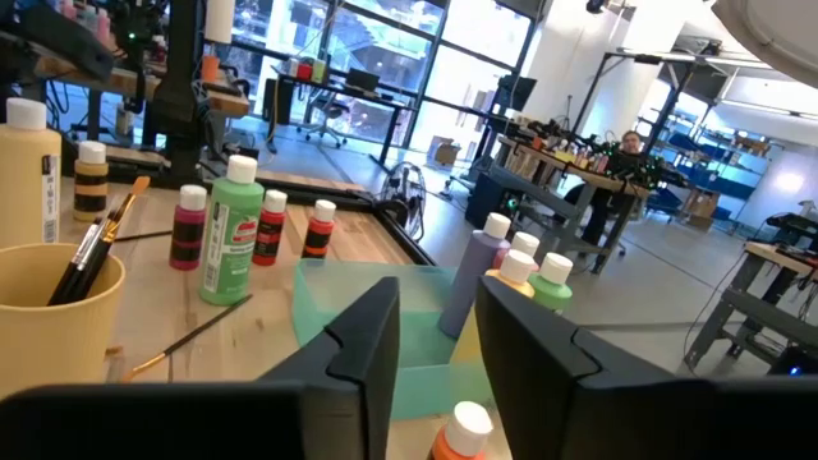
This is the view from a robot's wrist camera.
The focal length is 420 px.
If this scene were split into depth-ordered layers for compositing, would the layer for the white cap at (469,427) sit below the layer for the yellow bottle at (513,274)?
no

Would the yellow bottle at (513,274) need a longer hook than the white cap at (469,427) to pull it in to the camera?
yes

